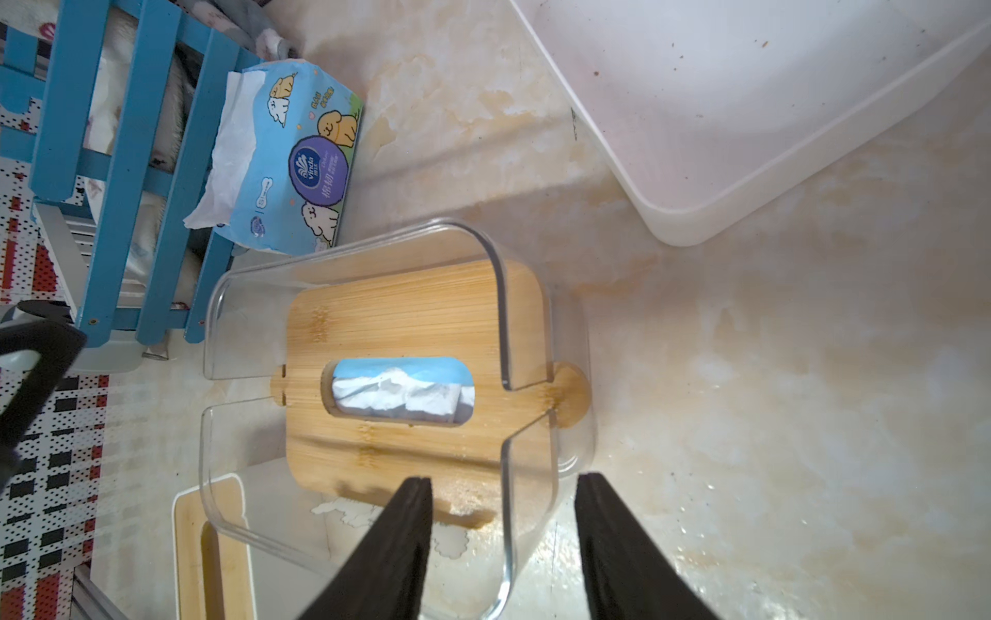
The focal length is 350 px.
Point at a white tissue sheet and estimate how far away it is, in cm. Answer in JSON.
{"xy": [235, 134], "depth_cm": 28.9}
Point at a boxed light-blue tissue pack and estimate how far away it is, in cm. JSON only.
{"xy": [290, 119], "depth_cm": 25.9}
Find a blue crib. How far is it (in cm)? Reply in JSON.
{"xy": [125, 166], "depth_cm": 29.7}
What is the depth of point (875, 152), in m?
0.145
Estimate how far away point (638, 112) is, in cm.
19.1
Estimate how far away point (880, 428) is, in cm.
13.8
